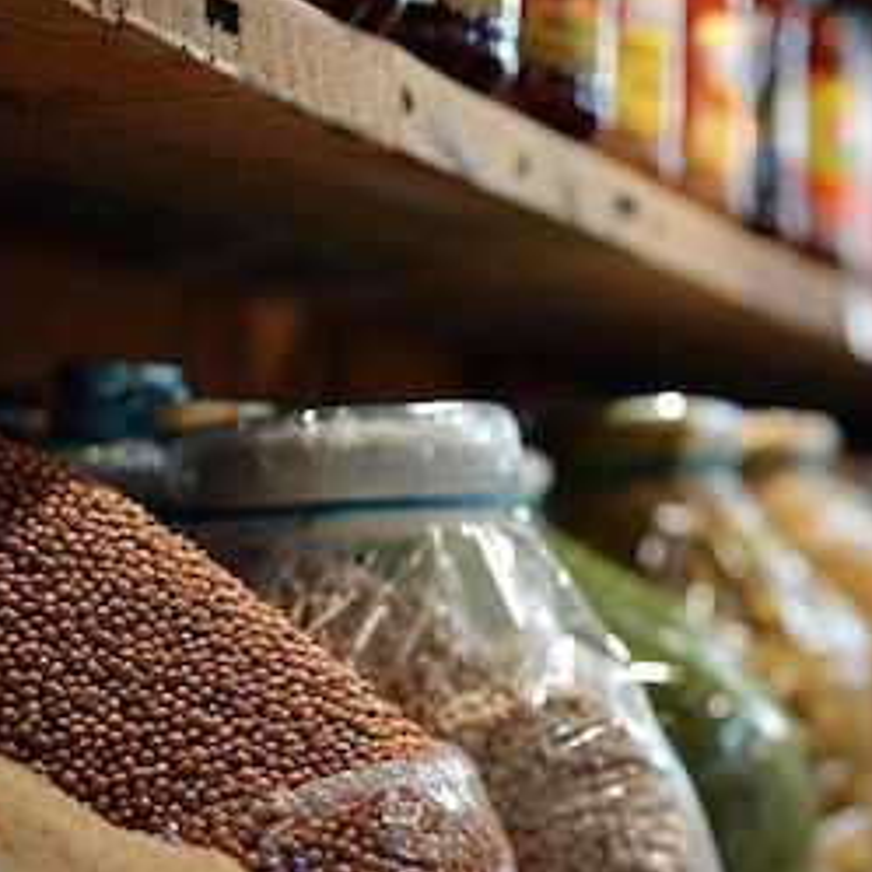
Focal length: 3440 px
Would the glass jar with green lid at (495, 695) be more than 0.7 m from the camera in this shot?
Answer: yes
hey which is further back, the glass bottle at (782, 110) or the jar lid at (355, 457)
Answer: the glass bottle
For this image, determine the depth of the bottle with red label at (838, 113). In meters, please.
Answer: 1.98 m
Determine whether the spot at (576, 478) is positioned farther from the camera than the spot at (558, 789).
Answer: yes
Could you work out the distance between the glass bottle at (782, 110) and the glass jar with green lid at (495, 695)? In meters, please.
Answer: 0.67 m
